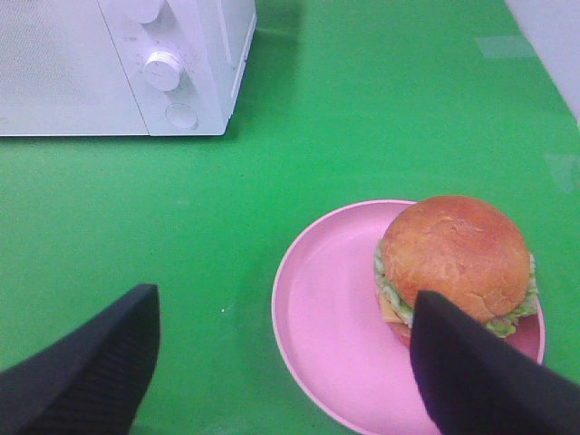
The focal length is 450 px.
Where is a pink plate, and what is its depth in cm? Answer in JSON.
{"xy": [343, 355], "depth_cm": 35.3}
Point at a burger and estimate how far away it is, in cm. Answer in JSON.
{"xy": [451, 245], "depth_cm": 29.9}
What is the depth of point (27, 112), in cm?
52.9
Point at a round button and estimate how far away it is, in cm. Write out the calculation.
Position in the image: (161, 70)
Endpoints: (155, 87), (171, 54)
Span in pixels = √((171 - 155)² + (87 - 54)²) = 37 px
Actual span ≈ 3.8 cm
Distance = focal length · actual span / span in pixels = 450 · 3.8 / 37 = 46.2 cm
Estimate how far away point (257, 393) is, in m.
0.343
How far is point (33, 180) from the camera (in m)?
0.527
